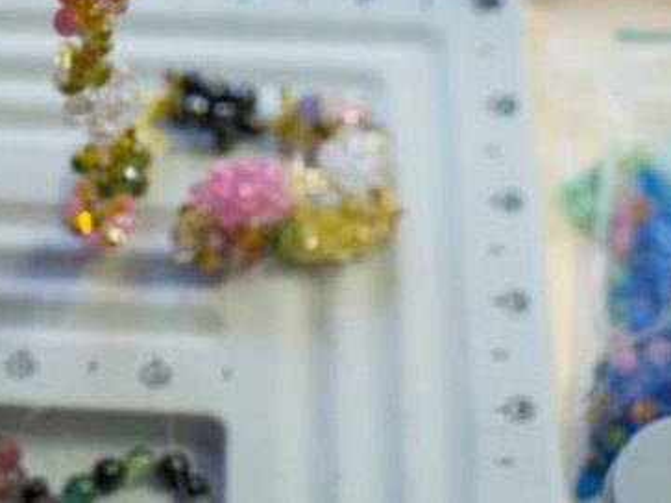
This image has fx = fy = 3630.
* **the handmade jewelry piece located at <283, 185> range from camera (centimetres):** 68.5
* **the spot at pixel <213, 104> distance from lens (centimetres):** 71.1
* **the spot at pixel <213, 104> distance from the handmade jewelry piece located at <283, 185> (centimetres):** 3.1
